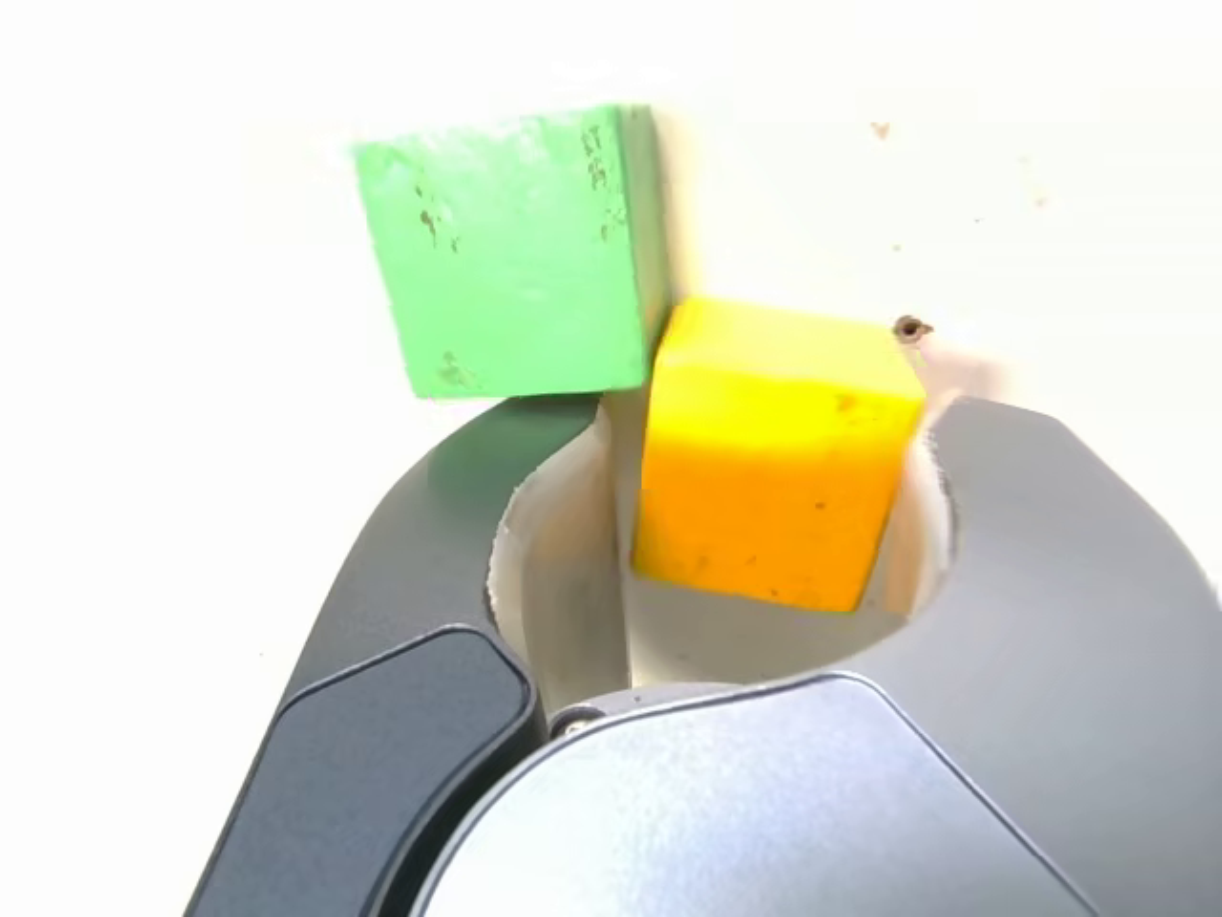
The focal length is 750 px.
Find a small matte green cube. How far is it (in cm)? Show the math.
Position in the image: (520, 234)
Opposite edges: (502, 125), (542, 393)
Size in pixels = √((542 − 502)² + (393 − 125)²) = 271 px
True size ≈ 3.6 cm
Depth = focal length × true size ÷ size in pixels = 750 × 3.6 ÷ 271 = 10.0 cm
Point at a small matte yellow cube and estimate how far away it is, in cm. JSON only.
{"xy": [783, 411], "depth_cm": 10.2}
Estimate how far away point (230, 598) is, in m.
0.201
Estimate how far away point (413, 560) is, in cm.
8.3
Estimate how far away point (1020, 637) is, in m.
0.065
